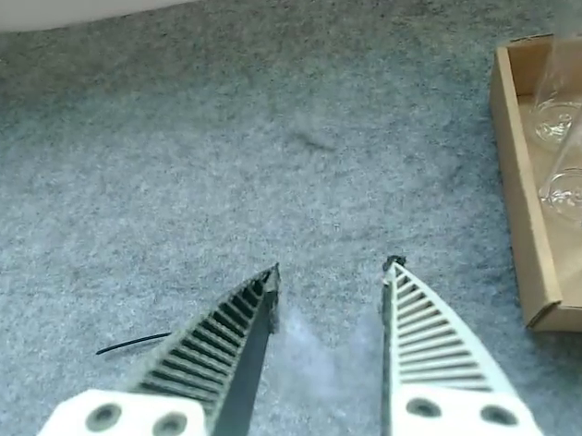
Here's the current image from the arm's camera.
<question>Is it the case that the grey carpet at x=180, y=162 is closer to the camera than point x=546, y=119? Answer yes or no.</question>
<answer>no</answer>
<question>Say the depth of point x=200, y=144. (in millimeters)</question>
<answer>314</answer>
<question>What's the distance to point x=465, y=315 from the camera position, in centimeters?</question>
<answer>21.2</answer>
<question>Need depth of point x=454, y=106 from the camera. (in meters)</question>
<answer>0.274</answer>
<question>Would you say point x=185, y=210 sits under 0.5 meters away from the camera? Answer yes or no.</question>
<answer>yes</answer>
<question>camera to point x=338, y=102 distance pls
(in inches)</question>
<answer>11.8</answer>
